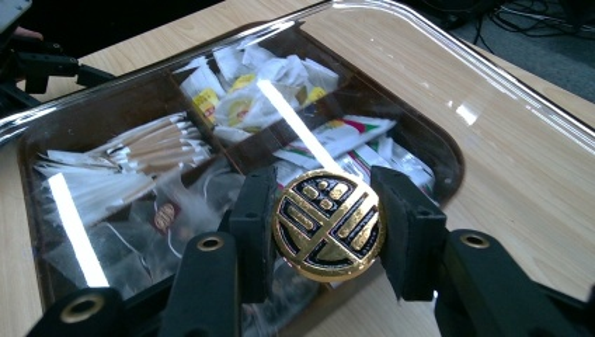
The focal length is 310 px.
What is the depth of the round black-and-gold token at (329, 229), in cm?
9.1
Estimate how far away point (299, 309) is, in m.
0.151
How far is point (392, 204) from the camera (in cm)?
8.2
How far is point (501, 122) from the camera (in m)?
0.290
